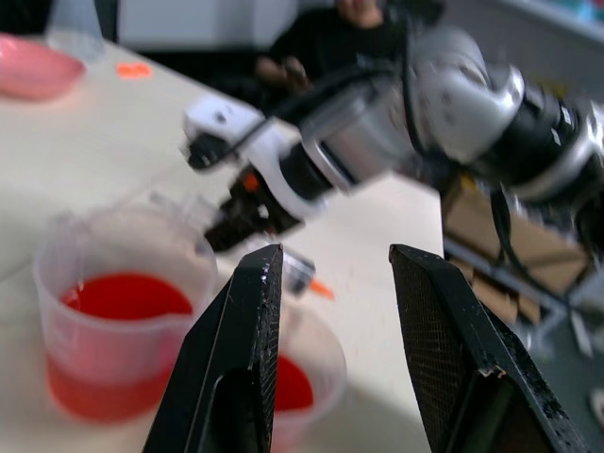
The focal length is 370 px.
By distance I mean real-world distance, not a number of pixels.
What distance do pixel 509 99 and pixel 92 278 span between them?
0.282 meters

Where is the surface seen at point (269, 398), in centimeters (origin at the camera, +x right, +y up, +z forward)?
(-0.6, -3.3, 7.2)

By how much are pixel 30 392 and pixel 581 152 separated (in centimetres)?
36.7

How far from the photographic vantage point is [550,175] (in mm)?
222

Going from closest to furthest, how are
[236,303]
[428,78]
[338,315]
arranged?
[236,303] < [428,78] < [338,315]

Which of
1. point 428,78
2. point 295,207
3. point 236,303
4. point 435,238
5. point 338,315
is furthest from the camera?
point 435,238

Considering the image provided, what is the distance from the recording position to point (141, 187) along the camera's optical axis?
43.5cm

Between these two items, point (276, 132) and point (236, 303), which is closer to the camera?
point (236, 303)

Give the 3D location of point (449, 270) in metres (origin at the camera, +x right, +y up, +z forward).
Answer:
(0.031, -0.009, 0.077)

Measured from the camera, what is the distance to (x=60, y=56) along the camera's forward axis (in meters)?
0.563

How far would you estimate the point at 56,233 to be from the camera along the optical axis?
0.212 m

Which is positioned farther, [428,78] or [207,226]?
[207,226]

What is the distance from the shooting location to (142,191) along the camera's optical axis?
1.410 feet

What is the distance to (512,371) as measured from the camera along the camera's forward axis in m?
0.058

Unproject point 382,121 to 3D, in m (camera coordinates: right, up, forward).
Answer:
(0.052, 0.067, 0.234)

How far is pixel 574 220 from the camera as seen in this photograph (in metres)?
0.240

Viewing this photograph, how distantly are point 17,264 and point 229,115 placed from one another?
0.217 m

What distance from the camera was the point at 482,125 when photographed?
0.212 meters

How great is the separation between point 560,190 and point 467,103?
0.271 ft

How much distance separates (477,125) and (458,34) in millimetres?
56

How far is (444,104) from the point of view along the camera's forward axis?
0.698ft

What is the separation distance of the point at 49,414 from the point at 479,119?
31.5cm
